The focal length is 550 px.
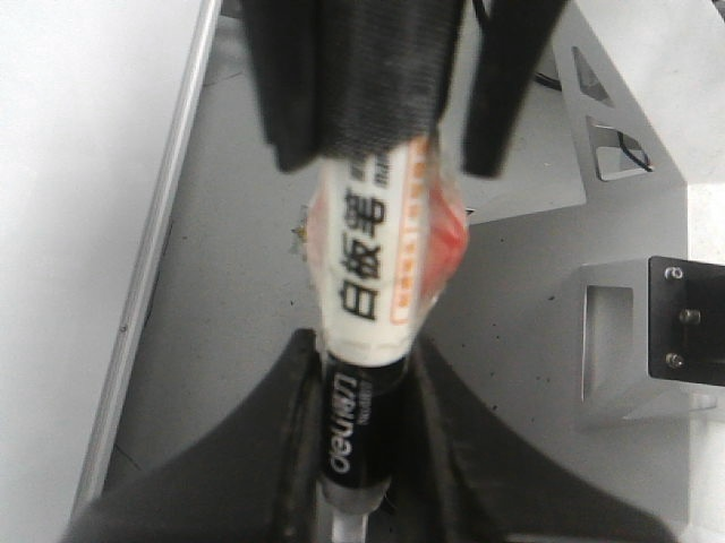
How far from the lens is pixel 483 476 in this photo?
68 mm

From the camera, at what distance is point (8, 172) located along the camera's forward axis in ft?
0.993

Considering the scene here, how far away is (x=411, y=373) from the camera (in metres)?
0.101

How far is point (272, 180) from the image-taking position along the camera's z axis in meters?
1.127

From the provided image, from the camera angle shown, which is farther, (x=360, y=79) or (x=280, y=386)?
(x=280, y=386)

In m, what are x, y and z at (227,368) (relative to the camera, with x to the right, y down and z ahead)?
(-0.254, 0.227, 1.037)

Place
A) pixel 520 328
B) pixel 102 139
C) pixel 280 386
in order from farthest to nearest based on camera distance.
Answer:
pixel 520 328 > pixel 102 139 > pixel 280 386

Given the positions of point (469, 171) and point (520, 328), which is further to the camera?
point (520, 328)

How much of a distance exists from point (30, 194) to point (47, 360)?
9.7 centimetres

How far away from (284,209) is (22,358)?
81.3 centimetres

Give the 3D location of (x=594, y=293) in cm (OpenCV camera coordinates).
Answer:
(22.2, 4.5, 53.7)

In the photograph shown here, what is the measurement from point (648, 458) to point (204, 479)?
1.576 ft

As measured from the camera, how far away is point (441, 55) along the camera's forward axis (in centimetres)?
7.5

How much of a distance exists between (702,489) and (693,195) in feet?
0.747

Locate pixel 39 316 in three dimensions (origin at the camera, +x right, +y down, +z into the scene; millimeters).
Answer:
(-187, 40, 323)

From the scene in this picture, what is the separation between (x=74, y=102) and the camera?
33.3cm

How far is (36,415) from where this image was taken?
32.5cm

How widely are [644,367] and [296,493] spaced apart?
31.6cm

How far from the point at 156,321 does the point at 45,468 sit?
73.1 centimetres

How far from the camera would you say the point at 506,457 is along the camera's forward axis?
0.075m

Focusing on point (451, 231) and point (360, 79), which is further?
point (451, 231)

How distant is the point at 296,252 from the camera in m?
1.101

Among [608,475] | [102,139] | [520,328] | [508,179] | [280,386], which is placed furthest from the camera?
[508,179]
